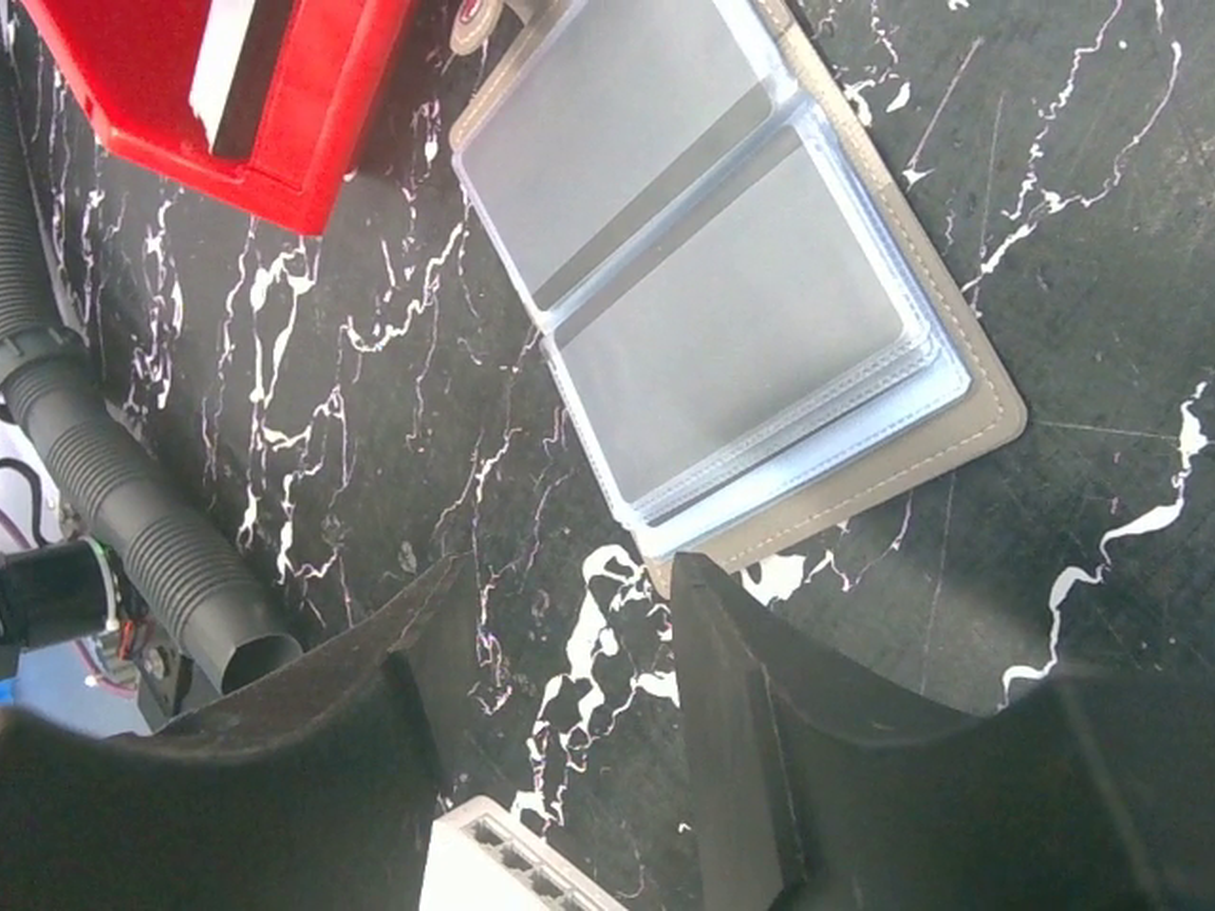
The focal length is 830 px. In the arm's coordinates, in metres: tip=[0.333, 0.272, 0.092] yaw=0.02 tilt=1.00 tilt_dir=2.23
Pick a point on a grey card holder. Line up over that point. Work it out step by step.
Grey card holder: at (779, 371)
Going straight down, the gripper lands at: (755, 516)
Error right in the image: about 0.008 m
Error up in the image: about 0.035 m
Image right, in the arm's axes = (cos(yaw), sin(yaw)) = (cos(0.02), sin(0.02)) = (1.000, 0.020)
Image up, in the arm's axes = (-sin(yaw), cos(yaw)) = (-0.020, 1.000)
Move = error right * image right + error up * image up = 0.008 * (1.000, 0.020) + 0.035 * (-0.020, 1.000) = (0.007, 0.035) m
Goal = tip + move = (0.333, 0.272) + (0.007, 0.035) = (0.340, 0.307) m
Distance to move = sqrt(0.007^2 + 0.035^2) = 0.036 m
Already lined up (within 0.02 m)? 0.036 >= 0.02, so no
